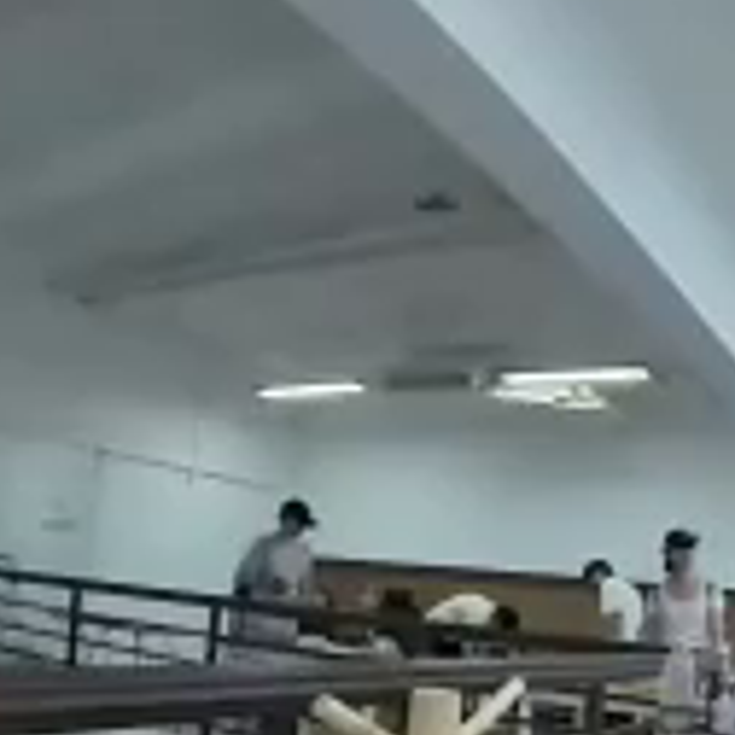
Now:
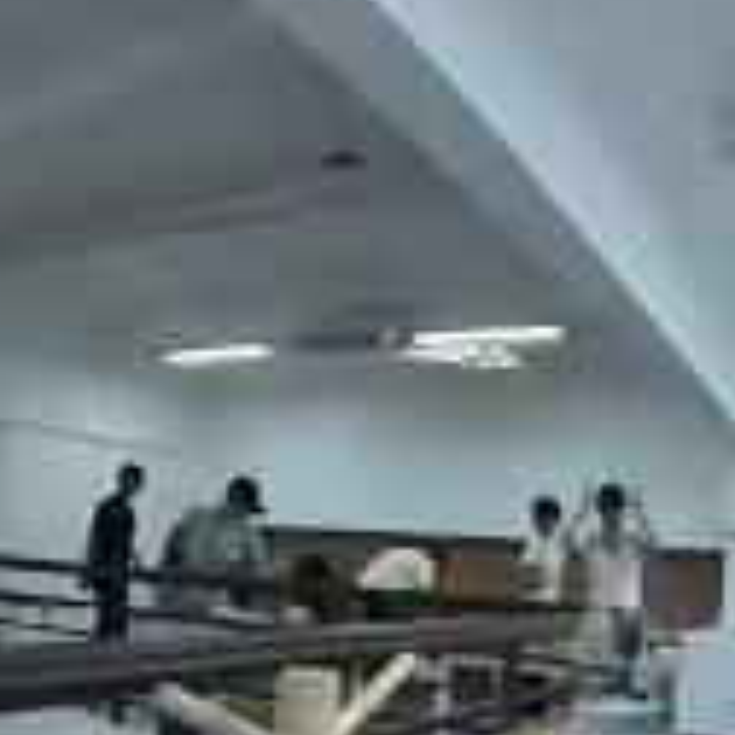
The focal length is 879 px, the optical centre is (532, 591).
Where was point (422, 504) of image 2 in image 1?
[511, 543]
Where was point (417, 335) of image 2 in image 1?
[506, 376]
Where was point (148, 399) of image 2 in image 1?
[244, 434]
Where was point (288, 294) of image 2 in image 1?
[381, 334]
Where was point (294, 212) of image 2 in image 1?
[388, 255]
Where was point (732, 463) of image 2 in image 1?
out of view
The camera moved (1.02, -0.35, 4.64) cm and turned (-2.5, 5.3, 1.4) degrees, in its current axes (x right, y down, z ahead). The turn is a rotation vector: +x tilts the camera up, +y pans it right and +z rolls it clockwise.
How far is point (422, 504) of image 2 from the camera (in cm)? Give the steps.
Same point in image 1: (511, 543)
Lens distortion: small
Without the rotation = (511, 543) rotated by (2.5, -5.3, -1.4) degrees = (427, 505)
Shift in x = 427 - 422 = 5 px, too small to triangulate
Depth by eye ≈ 665.7 cm
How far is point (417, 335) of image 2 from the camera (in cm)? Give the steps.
Same point in image 1: (506, 376)
Lens distortion: small
Without the rotation = (506, 376) rotated by (2.5, -5.3, -1.4) degrees = (418, 335)
Shift in x = 418 - 417 = 1 px, too small to triangulate
Depth by eye ≈ 633.8 cm
